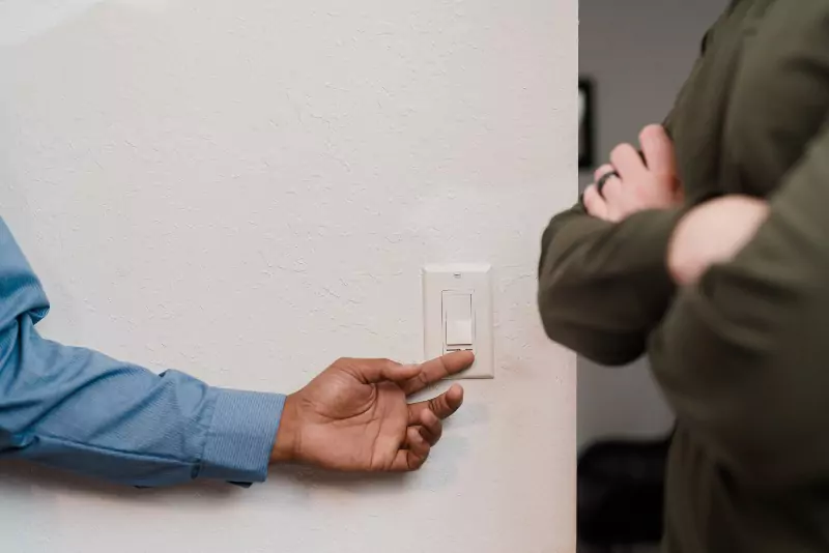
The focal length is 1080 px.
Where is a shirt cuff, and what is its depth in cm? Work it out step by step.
Pixel: (241, 435)
Edge pixels: (224, 479), (258, 393)
Apparent span = √((258 - 224)² + (479 - 393)²) = 92 px
True span ≈ 9.6 cm
Distance = focal length · true span / apparent span = 1080 · 9.6 / 92 = 112.7 cm
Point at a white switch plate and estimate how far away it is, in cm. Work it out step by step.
Pixel: (480, 313)
Edge pixels: (448, 265), (475, 377)
Apparent span = √((475 - 448)² + (377 - 265)²) = 115 px
True span ≈ 12.2 cm
Distance = focal length · true span / apparent span = 1080 · 12.2 / 115 = 114.6 cm
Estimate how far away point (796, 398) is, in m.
0.69
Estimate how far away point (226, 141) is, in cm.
112.3
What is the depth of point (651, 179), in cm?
89.6
